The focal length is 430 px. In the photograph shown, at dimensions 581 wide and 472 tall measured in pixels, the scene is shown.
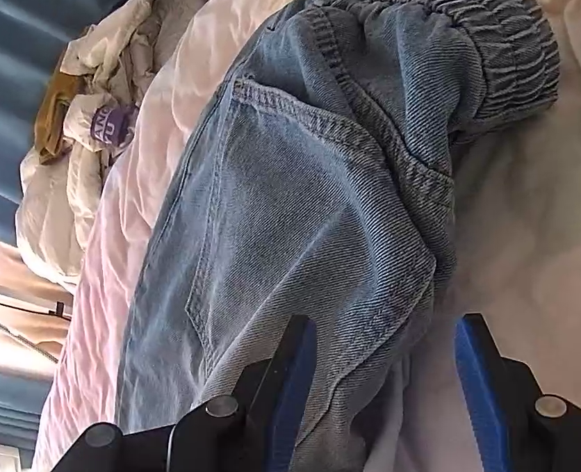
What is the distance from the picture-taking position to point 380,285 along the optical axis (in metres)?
0.142

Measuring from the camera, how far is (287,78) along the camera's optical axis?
192 millimetres

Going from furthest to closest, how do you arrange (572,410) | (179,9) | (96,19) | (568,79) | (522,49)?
(96,19) → (179,9) → (568,79) → (522,49) → (572,410)

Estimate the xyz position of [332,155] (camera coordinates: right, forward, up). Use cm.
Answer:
(1.5, 15.6, 3.0)

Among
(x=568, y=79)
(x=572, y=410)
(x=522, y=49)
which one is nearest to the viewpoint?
(x=572, y=410)

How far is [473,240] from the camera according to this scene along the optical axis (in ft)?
0.608

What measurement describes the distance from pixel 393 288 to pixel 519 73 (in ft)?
0.326

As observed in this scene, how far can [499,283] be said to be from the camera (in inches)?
6.62

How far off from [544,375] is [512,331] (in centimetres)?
2.4

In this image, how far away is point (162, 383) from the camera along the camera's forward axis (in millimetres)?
283

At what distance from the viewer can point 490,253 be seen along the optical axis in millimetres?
176

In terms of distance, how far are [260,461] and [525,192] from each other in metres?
0.162

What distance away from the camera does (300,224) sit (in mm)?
190

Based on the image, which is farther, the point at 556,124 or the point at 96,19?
the point at 96,19

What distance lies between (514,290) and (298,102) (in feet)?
0.396

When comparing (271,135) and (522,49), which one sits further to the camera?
(271,135)

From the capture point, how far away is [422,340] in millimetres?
185

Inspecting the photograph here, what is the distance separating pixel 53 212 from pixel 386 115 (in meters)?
1.114

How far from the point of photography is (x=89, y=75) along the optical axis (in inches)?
38.67

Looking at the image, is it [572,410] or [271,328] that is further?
[271,328]

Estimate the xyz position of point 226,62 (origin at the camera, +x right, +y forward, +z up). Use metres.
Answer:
(-0.071, 0.410, 0.175)

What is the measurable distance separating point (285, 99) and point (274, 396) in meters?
0.130

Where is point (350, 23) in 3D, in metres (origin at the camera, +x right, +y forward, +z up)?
(0.025, 0.184, 0.102)
